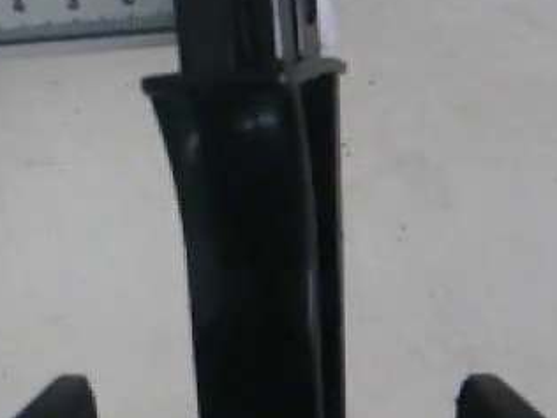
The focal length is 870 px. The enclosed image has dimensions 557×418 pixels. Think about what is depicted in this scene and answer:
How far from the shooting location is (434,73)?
0.563ft

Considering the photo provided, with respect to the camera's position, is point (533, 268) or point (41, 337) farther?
point (41, 337)

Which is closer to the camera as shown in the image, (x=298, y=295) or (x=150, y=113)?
(x=298, y=295)

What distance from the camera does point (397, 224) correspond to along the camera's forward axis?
18.4 centimetres

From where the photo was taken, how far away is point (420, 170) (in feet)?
0.587

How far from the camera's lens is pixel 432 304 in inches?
7.40

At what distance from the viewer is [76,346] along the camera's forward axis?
0.710 ft

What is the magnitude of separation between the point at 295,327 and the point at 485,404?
0.026 meters

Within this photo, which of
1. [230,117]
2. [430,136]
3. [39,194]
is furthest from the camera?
[39,194]

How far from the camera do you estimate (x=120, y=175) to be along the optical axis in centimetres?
19.7

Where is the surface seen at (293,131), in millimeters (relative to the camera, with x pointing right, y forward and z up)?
(2, 109, 10)

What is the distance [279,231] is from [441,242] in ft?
0.257

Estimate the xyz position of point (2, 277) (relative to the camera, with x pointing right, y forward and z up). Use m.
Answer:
(-0.068, 0.215, -0.017)

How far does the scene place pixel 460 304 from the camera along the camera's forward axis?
0.186 meters

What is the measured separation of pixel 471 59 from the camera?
0.169 metres

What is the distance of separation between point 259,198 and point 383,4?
0.242 feet

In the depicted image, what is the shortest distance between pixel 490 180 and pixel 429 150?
14 millimetres

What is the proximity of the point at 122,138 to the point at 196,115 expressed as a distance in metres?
0.088

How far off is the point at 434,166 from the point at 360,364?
0.050 m

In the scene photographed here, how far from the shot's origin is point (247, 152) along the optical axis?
0.360ft

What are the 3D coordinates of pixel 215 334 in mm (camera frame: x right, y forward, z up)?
(-8, 118, -17)

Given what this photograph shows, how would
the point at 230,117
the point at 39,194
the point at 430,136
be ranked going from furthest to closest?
the point at 39,194 → the point at 430,136 → the point at 230,117

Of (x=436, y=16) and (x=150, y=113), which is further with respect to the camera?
(x=150, y=113)
